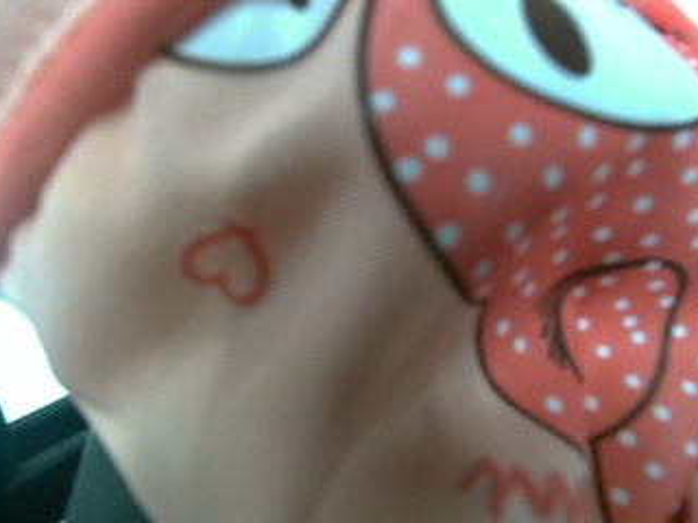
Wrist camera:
Please compare point <1, 332> and point <110, 500> and say which is nearer to the camera.
Answer: Point <110, 500> is closest.
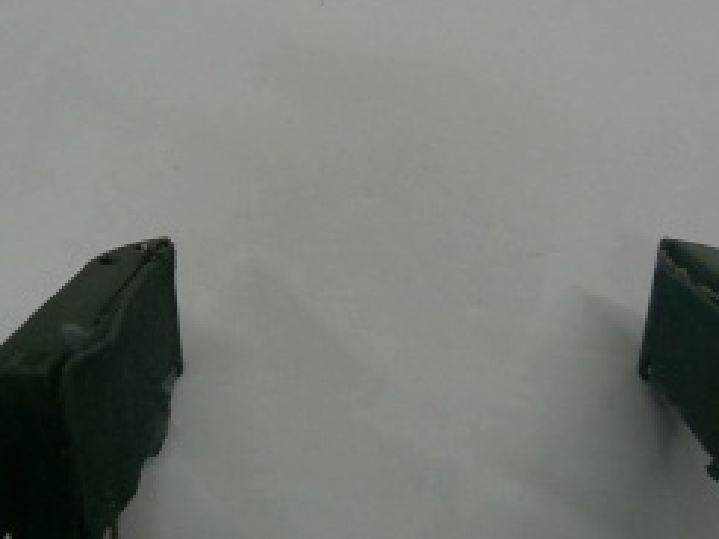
Please compare point <696, 266> and point <717, 160> and say which is nearer to the camera.
Answer: Point <696, 266> is closest.
